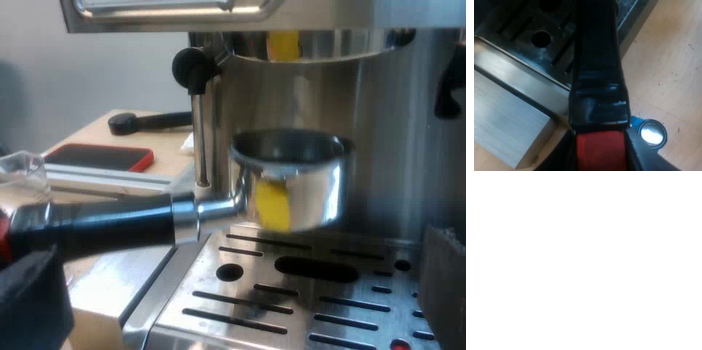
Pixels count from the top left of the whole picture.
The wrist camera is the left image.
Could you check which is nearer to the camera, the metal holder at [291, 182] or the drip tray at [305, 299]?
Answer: The metal holder
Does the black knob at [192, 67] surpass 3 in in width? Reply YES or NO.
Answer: NO
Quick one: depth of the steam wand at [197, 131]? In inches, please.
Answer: Around 12.6 in
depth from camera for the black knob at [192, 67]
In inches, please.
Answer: Around 11.7 in
